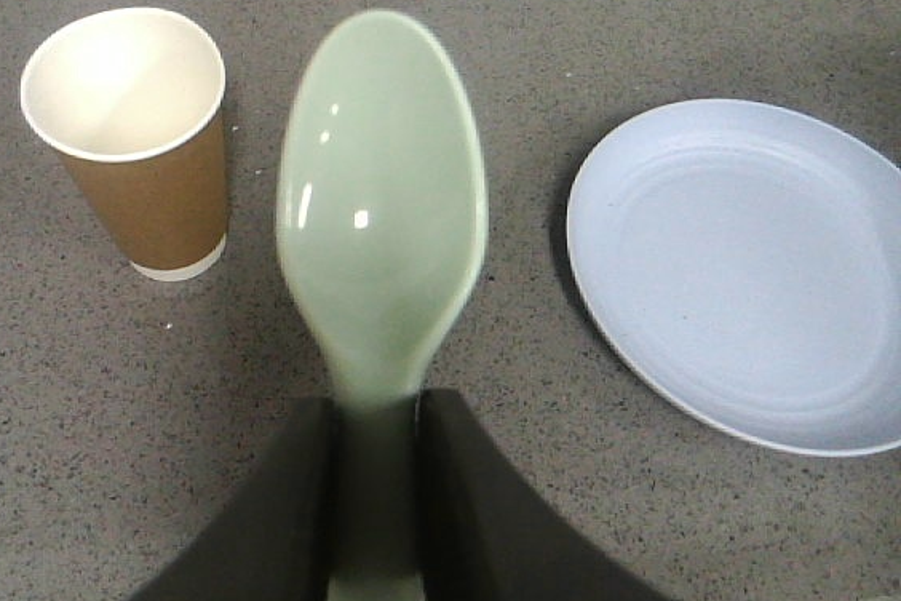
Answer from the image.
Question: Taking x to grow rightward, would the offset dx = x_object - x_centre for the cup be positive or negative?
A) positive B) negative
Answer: B)

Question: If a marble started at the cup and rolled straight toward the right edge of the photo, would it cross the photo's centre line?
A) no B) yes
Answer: B)

